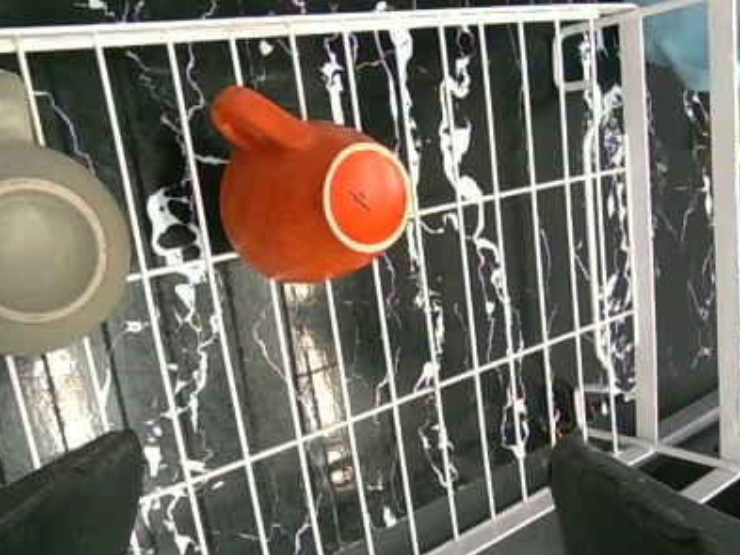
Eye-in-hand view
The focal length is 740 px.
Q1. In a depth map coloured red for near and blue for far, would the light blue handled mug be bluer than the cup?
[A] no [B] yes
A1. B

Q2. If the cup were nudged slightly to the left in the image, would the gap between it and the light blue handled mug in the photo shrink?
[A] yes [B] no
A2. B

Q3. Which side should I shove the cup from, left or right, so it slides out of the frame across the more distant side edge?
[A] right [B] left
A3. B

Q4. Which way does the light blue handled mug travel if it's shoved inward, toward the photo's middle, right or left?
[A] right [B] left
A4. B

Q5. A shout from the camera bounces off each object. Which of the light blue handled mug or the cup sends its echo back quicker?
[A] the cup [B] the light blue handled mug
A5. A

